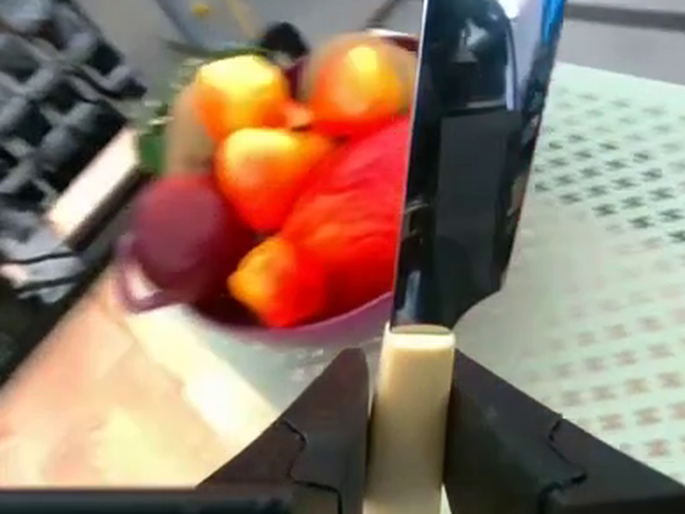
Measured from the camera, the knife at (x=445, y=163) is 3.9 inches away.
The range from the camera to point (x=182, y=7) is 99.4 inches.
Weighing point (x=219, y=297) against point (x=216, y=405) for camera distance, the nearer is point (x=219, y=297).
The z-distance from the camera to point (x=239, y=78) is 8.1 inches.
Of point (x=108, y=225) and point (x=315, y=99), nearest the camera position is point (x=315, y=99).
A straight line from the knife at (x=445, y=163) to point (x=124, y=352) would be 20.2 inches long.
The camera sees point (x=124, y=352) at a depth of 21.4 inches.
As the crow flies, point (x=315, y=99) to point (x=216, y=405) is 12.8 inches.
